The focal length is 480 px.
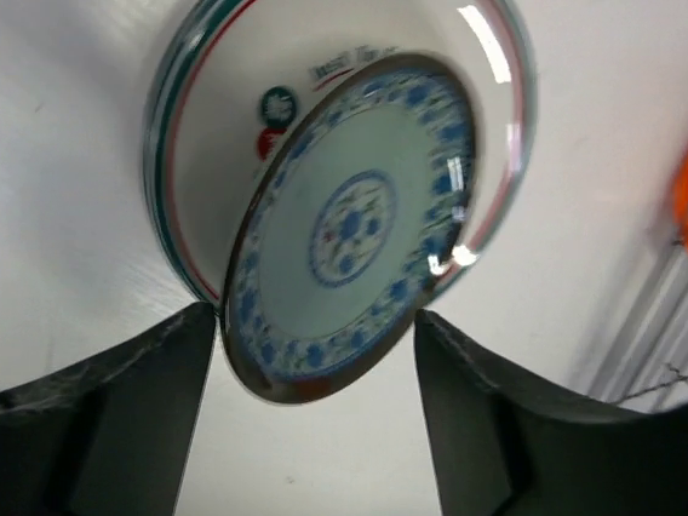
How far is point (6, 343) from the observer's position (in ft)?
0.635

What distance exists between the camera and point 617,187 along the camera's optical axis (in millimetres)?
339

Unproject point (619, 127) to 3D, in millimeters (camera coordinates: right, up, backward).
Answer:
(177, 84, -308)

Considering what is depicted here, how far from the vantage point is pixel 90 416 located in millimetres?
74

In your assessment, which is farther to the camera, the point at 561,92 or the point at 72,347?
the point at 561,92

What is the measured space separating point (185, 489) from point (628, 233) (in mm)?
370

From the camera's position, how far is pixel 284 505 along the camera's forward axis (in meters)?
0.344

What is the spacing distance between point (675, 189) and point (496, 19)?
0.861ft

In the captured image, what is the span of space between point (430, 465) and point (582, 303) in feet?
0.619

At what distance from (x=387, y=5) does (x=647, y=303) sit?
400 millimetres

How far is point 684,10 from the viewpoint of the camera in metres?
0.284

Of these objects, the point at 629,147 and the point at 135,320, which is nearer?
the point at 135,320

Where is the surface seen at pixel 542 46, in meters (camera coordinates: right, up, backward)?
(0.102, 0.109, -0.248)

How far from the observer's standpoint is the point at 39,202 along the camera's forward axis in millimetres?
175

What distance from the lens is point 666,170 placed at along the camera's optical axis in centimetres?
35.8

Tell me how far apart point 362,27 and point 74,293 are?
0.161 m

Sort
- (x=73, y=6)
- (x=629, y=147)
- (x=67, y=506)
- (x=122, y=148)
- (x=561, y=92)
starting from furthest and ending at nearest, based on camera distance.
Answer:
(x=629, y=147)
(x=561, y=92)
(x=122, y=148)
(x=73, y=6)
(x=67, y=506)

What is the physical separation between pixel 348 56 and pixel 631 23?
0.186 meters

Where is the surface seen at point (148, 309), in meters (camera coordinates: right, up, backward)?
(-0.090, -0.024, -0.217)

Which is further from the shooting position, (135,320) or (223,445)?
(223,445)

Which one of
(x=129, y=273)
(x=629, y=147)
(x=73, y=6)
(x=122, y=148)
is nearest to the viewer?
(x=73, y=6)

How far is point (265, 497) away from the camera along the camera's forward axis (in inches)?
12.94

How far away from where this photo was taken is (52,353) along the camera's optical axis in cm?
20.5
